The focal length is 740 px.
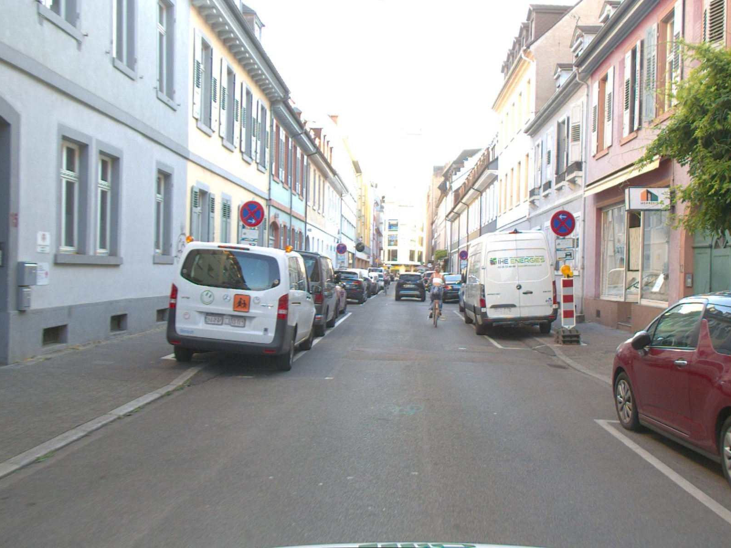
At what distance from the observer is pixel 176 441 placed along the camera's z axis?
23.0 feet

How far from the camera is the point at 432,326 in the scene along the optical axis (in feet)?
72.7

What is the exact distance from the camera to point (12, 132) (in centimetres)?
1041

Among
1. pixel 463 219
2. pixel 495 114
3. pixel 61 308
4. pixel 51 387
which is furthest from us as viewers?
pixel 463 219

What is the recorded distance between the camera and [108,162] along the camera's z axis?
14070 mm

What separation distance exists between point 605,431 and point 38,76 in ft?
29.9

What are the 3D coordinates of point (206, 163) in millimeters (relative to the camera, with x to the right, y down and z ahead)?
(-4362, -2911, 20350)

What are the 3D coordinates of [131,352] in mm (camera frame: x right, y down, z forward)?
(-3994, 1281, 12687)

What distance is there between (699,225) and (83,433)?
8236 mm

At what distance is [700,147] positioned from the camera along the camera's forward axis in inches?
371

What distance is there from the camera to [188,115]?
18655mm

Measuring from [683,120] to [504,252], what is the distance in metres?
9.08

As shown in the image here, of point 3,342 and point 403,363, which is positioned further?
point 403,363

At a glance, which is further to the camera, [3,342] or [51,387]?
[3,342]

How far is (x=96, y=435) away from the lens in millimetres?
7237

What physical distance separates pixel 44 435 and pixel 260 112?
21.7 meters

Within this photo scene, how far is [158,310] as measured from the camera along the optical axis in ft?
54.6

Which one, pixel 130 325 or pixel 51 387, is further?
pixel 130 325

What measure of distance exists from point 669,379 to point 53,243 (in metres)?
9.18

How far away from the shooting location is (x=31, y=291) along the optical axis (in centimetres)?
1075

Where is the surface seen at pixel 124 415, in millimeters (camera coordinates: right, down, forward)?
(-2606, 1462, 8046)

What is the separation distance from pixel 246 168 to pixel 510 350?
12.7 meters

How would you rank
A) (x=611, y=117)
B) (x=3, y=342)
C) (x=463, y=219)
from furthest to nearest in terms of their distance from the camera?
(x=463, y=219) → (x=611, y=117) → (x=3, y=342)
